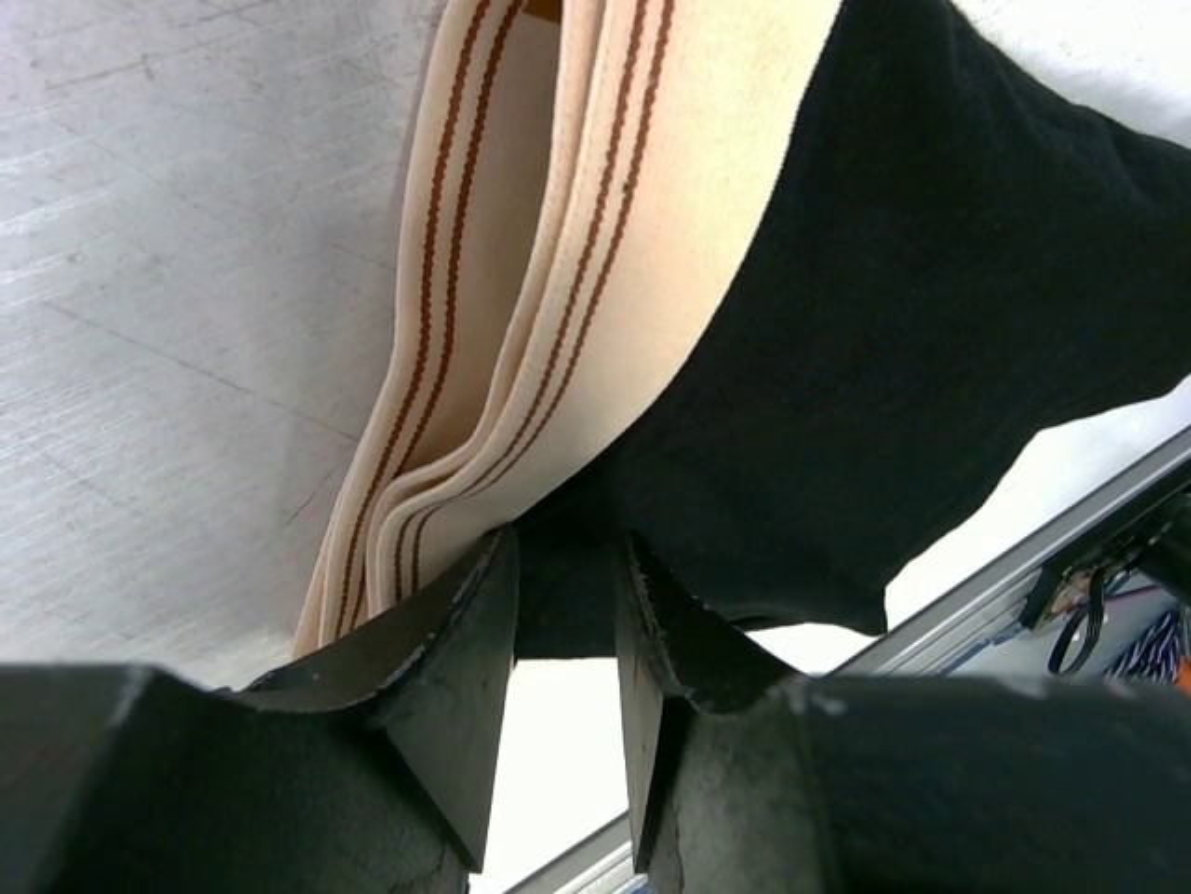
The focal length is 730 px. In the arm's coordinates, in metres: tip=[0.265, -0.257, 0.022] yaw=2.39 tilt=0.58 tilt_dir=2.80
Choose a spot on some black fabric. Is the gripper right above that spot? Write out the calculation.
Black fabric: pixel (961, 284)
Going straight down, the gripper lands at: (561, 532)
Error right in the image ≈ 0.102 m
Error up in the image ≈ 0.033 m
Image right, in the arm's axes = (cos(yaw), sin(yaw)) = (cos(2.39), sin(2.39)) = (-0.731, 0.683)
Image up, in the arm's axes = (-sin(yaw), cos(yaw)) = (-0.683, -0.731)
Move = error right · image right + error up · image up = 0.102 · (-0.731, 0.683) + 0.033 · (-0.683, -0.731) = (-0.097, 0.046) m
Goal = tip + move = (0.265, -0.257) + (-0.097, 0.046) = (0.168, -0.211) m
Length of the move = √((-0.097)² + 0.046²) = 0.107 m
Lined up (within 0.02 m)? 0.107 ≥ 0.02, so no
